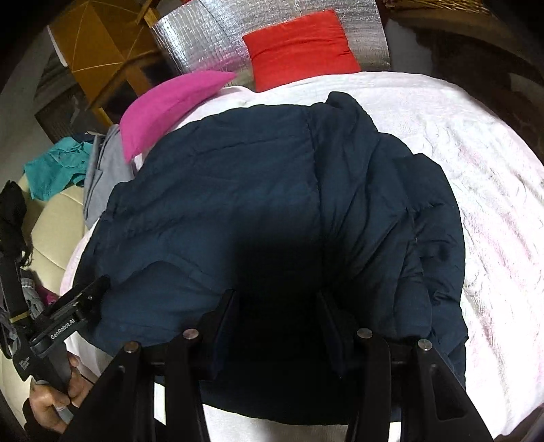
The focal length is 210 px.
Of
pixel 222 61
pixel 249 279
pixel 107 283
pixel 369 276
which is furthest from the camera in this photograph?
pixel 222 61

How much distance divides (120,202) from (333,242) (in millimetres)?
271

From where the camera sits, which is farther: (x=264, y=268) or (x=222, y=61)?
(x=222, y=61)

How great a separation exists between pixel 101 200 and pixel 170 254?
25.11 inches

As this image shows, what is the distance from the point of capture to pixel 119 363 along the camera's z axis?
0.160 ft

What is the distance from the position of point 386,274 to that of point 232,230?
0.101m

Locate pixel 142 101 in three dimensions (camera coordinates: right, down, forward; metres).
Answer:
(-0.407, -0.421, 0.442)

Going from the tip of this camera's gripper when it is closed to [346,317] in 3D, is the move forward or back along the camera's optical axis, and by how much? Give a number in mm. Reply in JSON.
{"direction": "back", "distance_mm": 45}

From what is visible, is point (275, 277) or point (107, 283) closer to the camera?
point (275, 277)

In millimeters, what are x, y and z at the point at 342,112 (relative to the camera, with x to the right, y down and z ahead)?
(68, -127, 176)

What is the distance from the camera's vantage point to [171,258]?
14.2cm

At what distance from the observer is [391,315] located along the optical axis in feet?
0.290

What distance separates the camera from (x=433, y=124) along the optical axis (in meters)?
0.203

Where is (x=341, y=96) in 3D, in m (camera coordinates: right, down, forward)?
(0.077, -0.163, 0.191)

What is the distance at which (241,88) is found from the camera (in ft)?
1.817

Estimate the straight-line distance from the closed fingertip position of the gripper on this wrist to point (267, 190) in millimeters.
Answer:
73

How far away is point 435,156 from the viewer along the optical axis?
0.179m

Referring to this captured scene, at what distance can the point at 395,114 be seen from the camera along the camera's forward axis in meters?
0.239

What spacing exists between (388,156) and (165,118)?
0.566m

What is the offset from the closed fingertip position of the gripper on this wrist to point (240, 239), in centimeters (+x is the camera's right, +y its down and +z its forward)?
(-2.4, -3.5, 0.7)

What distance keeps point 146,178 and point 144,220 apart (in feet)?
0.284

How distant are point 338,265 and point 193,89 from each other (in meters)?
0.582

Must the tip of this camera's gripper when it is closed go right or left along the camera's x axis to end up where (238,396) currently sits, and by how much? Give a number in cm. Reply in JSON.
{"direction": "left", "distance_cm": 2.2}

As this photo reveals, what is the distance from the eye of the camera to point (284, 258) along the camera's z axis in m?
0.126

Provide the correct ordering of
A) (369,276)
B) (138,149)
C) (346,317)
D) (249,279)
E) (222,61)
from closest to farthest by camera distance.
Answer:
(346,317)
(369,276)
(249,279)
(138,149)
(222,61)

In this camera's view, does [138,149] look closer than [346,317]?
No

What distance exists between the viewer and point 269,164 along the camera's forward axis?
0.166 m
